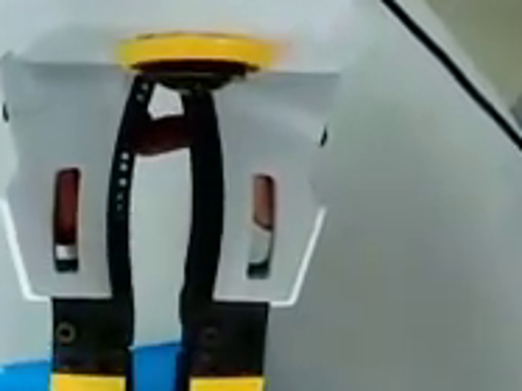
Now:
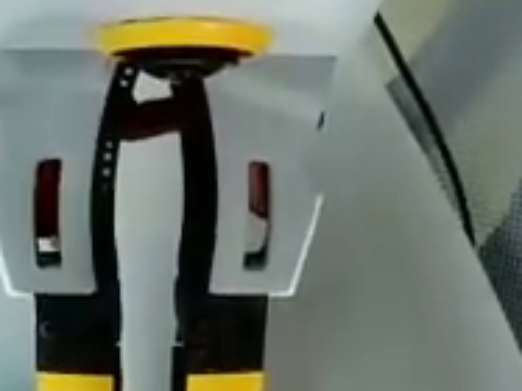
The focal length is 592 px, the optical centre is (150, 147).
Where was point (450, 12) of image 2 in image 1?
out of view
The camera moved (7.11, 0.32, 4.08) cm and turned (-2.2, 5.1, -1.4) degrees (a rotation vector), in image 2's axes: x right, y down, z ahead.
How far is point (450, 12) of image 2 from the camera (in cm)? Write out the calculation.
Same point in image 1: out of view, so can't triangulate
Estimated depth: about 29.4 cm
